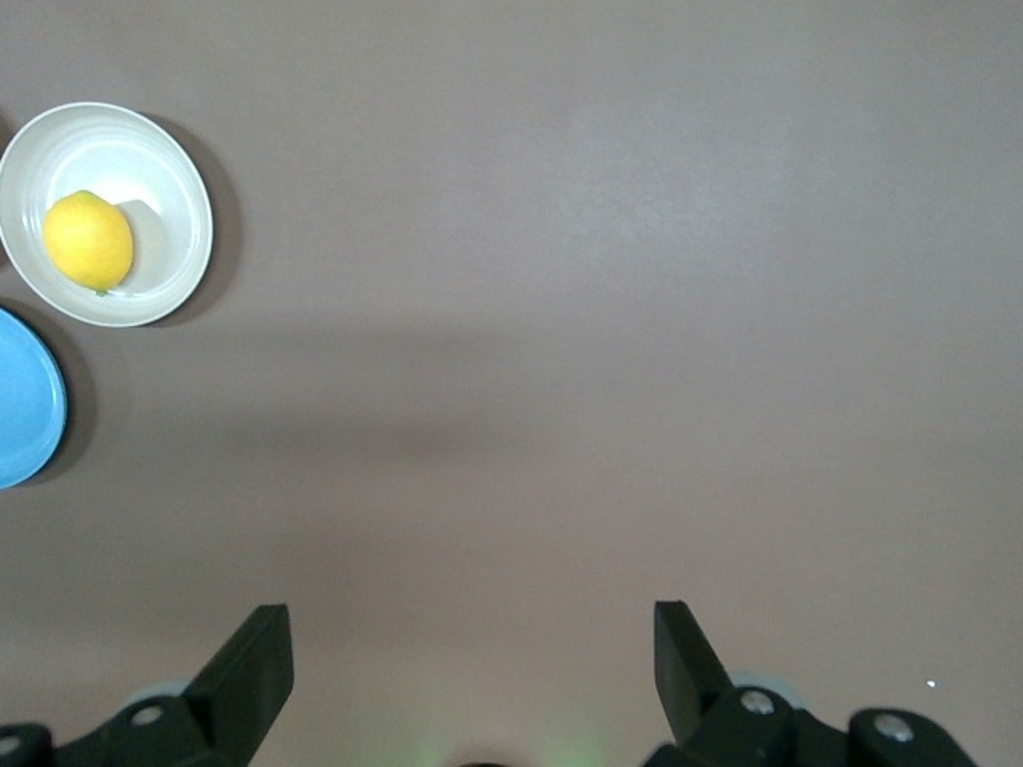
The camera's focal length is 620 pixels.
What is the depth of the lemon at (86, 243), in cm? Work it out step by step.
Actual size ≈ 7.5 cm
Opposite edges: (68, 277), (110, 203)
Size in pixels = √((110 − 68)² + (277 − 203)²) = 85 px
Depth = focal length × actual size ÷ size in pixels = 620 × 7.5 ÷ 85 = 54.7 cm
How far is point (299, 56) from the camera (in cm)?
54.4
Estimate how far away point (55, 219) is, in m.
0.527
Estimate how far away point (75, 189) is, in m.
0.572
